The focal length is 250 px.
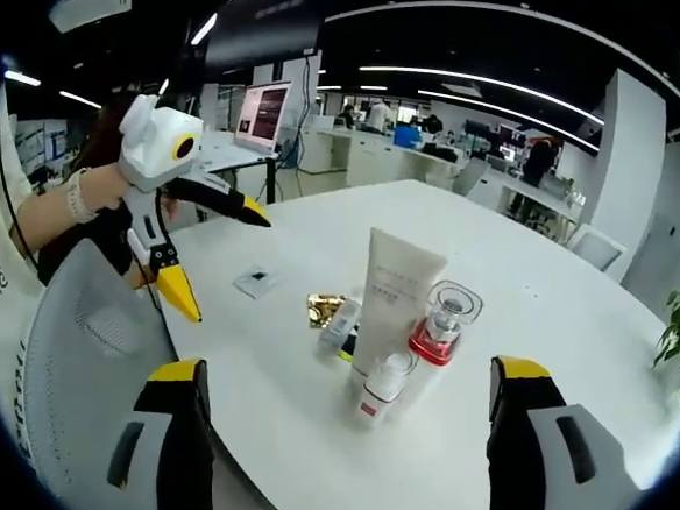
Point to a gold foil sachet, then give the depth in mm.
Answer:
(326,309), 363 mm

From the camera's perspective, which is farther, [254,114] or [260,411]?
[254,114]

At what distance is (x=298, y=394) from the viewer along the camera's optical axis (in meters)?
0.243

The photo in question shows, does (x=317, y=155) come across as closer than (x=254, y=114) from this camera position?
No

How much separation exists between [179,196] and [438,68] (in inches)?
197.96

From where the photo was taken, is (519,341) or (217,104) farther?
(217,104)

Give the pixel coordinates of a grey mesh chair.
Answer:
(85, 369)

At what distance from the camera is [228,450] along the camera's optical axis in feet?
0.558

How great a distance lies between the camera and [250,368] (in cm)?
26.2

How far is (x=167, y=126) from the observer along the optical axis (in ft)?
0.484

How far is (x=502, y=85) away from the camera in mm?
3041

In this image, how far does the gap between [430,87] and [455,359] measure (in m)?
5.474

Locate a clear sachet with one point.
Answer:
[259, 281]

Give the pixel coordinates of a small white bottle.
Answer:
(379, 390)

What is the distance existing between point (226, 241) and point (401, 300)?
1.436 feet

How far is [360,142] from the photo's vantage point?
9.123ft

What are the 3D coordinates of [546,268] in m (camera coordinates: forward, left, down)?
(0.546, -0.615, 0.042)

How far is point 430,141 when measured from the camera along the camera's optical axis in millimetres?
2557

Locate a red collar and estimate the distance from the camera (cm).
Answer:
(430,349), 16.2 cm

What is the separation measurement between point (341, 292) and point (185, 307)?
273 mm

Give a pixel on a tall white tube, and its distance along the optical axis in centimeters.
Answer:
[390,292], 18.6 centimeters

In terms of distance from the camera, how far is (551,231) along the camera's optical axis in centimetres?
224.6

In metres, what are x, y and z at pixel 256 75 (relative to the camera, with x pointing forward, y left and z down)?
(3.510, 1.586, -3.337)
